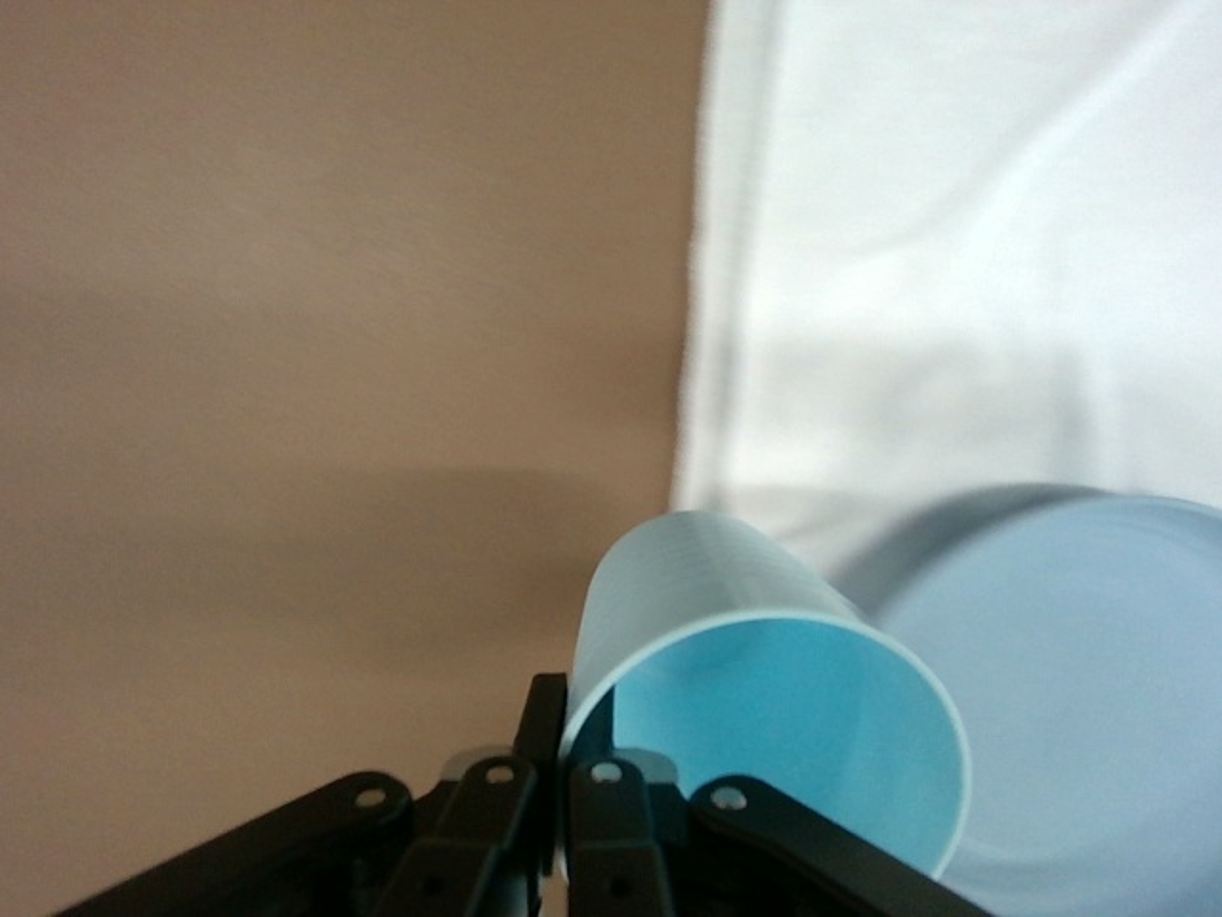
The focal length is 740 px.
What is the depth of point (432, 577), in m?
0.270
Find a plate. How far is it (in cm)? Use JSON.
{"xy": [1098, 726], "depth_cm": 28.7}
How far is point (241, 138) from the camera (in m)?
0.238
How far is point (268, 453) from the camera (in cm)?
25.8
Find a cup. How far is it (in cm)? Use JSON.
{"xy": [764, 698], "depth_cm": 19.5}
